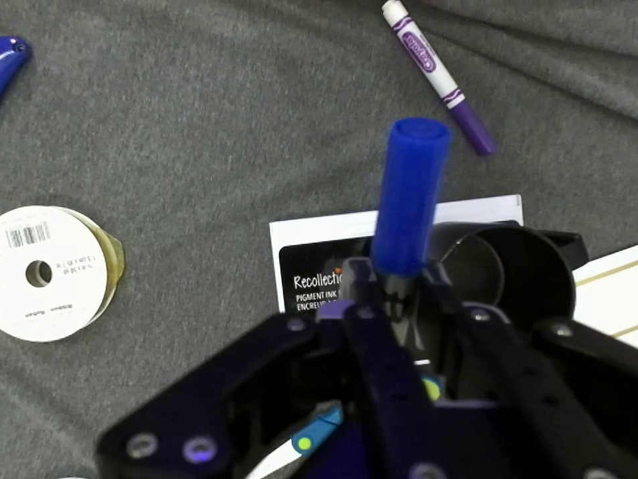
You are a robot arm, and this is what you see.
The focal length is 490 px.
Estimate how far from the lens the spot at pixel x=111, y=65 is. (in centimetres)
The camera is 36.6 centimetres from the spot at pixel x=111, y=65.
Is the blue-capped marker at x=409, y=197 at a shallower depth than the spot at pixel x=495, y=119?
Yes
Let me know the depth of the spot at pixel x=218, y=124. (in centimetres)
The depth is 37.4 centimetres.
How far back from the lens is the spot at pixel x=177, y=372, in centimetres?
38.2 centimetres, roughly.
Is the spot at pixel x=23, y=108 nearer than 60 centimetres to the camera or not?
Yes
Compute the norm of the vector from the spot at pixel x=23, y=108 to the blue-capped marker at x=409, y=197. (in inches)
About 13.5 inches apart.
